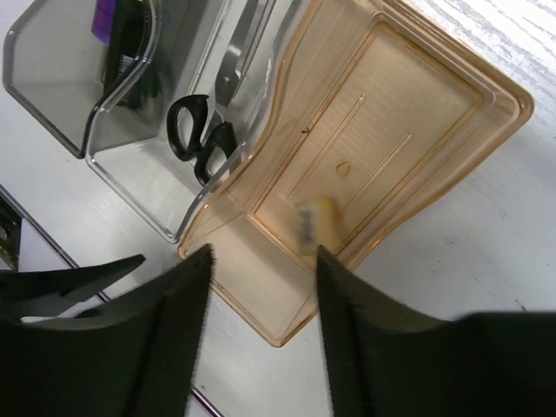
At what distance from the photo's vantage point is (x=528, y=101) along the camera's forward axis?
150 mm

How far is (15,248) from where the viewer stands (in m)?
0.433

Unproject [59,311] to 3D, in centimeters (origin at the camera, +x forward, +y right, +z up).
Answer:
(23.7, -15.4, -6.9)

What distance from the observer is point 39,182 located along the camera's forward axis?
36.4 cm

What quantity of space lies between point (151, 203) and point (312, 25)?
191 mm

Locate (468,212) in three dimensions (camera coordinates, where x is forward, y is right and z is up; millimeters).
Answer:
(178, 100, 1)

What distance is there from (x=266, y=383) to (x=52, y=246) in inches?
11.61

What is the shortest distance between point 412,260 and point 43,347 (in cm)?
19.1

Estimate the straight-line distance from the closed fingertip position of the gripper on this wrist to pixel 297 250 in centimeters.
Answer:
9.0

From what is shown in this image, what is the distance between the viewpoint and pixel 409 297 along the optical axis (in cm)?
21.0

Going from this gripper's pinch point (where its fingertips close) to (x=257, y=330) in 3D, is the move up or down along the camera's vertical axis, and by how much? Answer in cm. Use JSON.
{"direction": "down", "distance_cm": 4.8}

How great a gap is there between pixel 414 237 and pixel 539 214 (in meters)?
0.059

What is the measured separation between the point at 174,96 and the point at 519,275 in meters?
0.240

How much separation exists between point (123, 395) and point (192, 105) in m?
0.171

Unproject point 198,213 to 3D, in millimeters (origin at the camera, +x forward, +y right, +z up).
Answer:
(181, -42, 0)

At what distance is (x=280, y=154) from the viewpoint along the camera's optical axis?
0.712 ft

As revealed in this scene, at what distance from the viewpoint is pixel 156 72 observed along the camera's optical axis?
0.240 metres

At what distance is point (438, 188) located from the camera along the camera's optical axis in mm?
180

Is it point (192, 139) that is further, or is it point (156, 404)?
point (192, 139)

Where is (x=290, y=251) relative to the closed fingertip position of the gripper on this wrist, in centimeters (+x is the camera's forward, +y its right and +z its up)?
(9.0, 1.5, -1.0)

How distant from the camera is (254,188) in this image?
0.235m

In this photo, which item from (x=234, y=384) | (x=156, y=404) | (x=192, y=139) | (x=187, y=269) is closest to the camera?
(x=156, y=404)

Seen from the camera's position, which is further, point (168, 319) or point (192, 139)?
point (192, 139)

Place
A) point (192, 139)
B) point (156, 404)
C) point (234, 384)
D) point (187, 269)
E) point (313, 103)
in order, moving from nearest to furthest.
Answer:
point (156, 404), point (187, 269), point (313, 103), point (192, 139), point (234, 384)

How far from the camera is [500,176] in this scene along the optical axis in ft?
0.543

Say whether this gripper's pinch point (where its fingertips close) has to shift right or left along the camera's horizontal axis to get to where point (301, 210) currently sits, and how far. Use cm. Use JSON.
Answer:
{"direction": "right", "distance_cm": 2.2}

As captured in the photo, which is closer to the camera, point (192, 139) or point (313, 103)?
point (313, 103)
